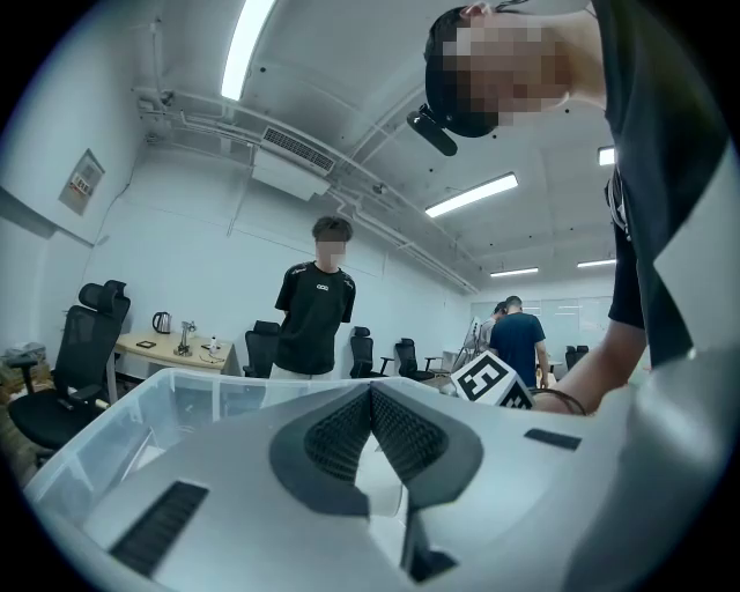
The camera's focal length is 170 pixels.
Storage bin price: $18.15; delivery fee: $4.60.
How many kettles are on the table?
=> There is one kettle on the table.
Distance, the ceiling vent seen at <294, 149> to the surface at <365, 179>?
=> approximately 4.3 feet
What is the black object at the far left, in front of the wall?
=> A black office chair.
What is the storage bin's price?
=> The storage bin's price is $18.15.
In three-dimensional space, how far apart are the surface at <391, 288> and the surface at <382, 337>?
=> approximately 3.3 feet
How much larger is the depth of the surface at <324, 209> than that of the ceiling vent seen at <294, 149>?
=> approximately 4.0 feet
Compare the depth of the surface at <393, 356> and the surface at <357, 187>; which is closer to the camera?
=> the surface at <357, 187>
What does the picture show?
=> A fisheye view from a gripper over a clear plastic bin in a white-walled office, with several people and black office chairs around.
